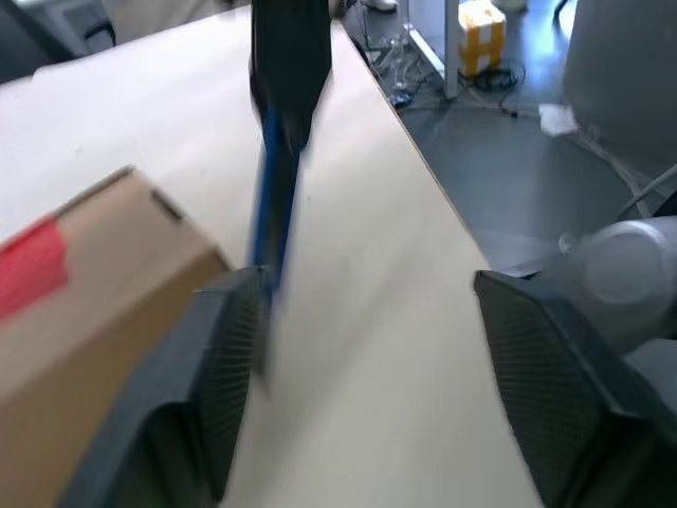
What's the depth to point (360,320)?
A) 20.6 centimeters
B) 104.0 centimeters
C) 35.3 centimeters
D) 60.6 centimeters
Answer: A
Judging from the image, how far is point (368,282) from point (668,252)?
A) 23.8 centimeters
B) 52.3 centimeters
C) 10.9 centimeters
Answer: A
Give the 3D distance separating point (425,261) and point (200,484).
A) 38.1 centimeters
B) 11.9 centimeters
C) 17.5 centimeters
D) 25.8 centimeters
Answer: C
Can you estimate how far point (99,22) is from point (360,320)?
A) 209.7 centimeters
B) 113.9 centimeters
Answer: B
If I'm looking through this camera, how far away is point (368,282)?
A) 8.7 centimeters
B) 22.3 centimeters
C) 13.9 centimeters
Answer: B
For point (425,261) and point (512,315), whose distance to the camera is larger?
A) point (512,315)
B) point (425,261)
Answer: B
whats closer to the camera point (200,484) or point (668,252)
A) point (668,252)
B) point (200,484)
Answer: B
